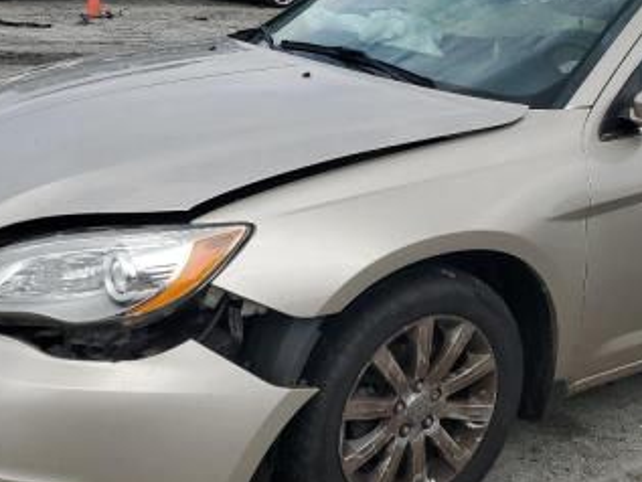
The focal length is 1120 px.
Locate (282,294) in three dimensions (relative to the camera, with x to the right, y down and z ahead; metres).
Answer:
(-0.09, 0.12, 2.57)

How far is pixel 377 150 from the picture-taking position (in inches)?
112

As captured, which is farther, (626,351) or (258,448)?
(626,351)

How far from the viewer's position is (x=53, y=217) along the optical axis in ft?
8.58

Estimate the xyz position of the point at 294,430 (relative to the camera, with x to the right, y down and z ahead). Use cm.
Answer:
(-6, 46, 273)

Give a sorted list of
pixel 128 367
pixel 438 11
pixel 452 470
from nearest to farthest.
1. pixel 128 367
2. pixel 452 470
3. pixel 438 11

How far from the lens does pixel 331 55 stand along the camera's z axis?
3703mm

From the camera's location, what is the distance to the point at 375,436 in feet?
9.41

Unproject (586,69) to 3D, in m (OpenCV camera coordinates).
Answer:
(0.79, -0.51, 3.26)

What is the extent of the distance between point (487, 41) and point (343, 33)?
59 centimetres

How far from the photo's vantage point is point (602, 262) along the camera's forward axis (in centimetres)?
320

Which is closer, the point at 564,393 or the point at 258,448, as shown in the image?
the point at 258,448

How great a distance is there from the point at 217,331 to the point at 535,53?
56.4 inches

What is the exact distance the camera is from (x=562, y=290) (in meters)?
3.13

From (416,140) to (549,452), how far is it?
4.08ft

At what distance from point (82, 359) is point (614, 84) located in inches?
67.9

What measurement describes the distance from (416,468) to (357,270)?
65cm

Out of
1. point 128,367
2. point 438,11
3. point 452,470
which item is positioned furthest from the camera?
point 438,11

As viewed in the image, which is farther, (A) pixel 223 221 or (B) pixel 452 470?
(B) pixel 452 470

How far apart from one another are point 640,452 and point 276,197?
1.67 metres

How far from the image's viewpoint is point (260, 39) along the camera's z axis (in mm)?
4120

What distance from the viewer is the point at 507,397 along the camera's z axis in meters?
3.11

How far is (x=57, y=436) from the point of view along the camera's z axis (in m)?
2.45
